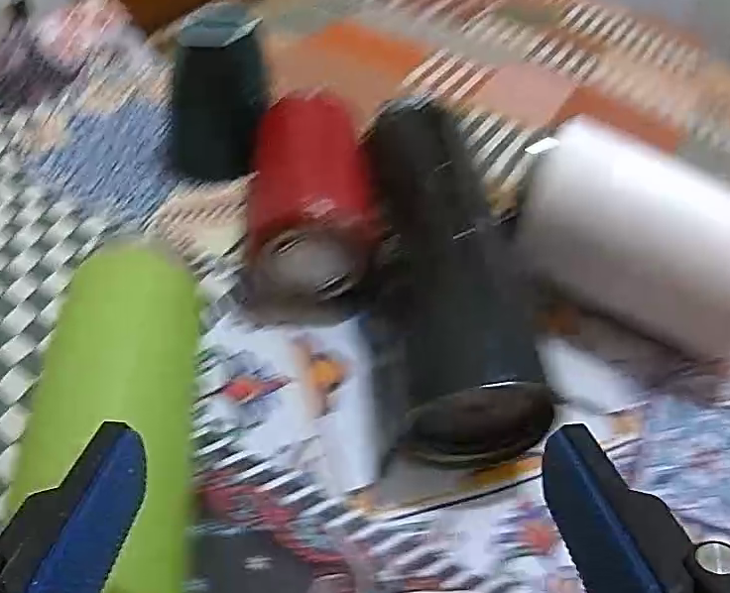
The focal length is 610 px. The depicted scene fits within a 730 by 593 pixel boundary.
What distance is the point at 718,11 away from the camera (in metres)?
1.354

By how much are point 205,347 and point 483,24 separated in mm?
892

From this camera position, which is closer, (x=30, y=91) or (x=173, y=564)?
(x=173, y=564)

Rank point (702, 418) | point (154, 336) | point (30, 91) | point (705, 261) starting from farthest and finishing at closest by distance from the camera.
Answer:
point (30, 91), point (702, 418), point (705, 261), point (154, 336)

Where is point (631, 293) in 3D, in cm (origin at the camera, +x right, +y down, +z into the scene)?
(12.7, -0.1, 27.3)

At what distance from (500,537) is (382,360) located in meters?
0.095

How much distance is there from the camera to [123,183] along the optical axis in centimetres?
34.6

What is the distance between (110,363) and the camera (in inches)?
7.52

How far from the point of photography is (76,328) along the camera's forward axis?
0.201 metres

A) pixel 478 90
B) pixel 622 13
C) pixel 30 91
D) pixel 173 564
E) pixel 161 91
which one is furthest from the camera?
pixel 622 13

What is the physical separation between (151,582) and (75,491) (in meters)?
0.084

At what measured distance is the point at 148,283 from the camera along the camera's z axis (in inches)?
8.53

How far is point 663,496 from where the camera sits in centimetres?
23.9

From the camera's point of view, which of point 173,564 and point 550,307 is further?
point 550,307

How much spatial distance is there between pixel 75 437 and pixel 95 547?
0.094m

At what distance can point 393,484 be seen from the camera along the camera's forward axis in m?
0.234

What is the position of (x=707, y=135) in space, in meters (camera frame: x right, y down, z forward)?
(0.524, -0.240, 0.809)

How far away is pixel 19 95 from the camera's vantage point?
57.7cm

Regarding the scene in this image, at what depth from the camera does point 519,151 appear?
718 mm

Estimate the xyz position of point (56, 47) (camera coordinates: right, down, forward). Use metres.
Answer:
(-0.383, -0.310, 0.650)

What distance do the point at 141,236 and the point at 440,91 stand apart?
1.899 feet

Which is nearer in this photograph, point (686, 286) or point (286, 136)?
point (686, 286)

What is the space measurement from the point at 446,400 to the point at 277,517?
7.9 cm
